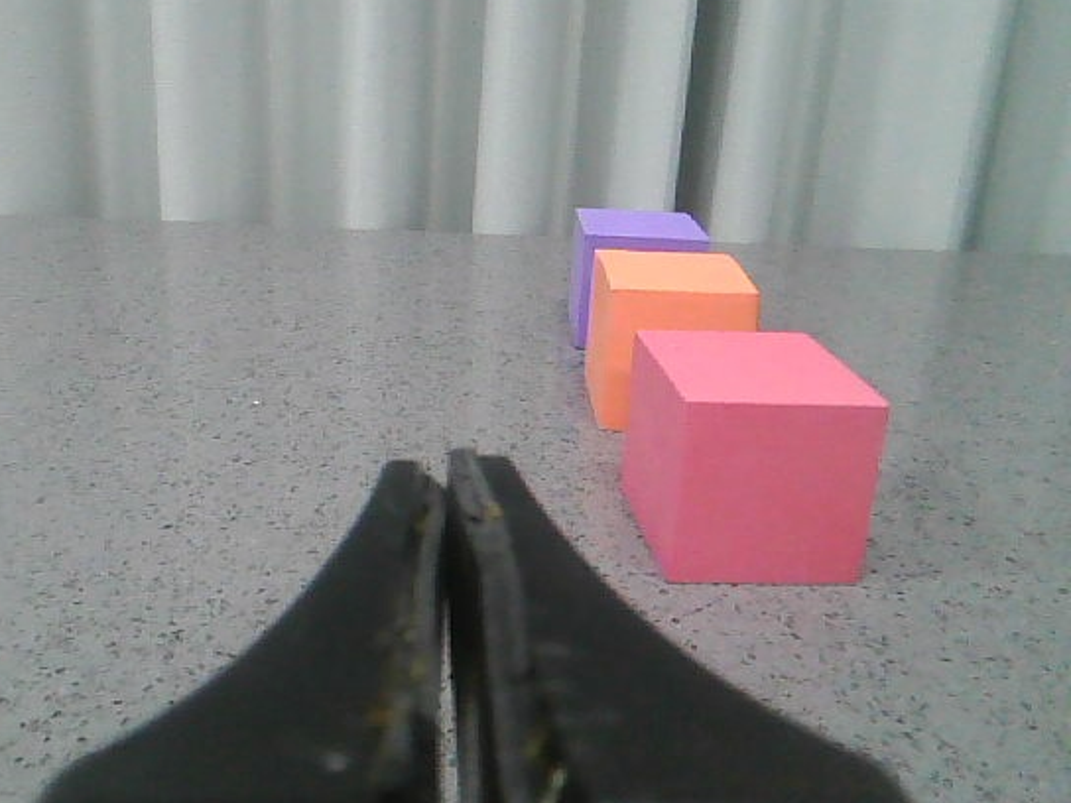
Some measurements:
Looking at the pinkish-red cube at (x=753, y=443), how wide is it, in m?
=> approx. 0.082 m
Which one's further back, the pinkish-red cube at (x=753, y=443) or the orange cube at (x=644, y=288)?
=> the orange cube
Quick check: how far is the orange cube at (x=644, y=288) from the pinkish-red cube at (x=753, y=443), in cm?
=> approx. 10.9 cm
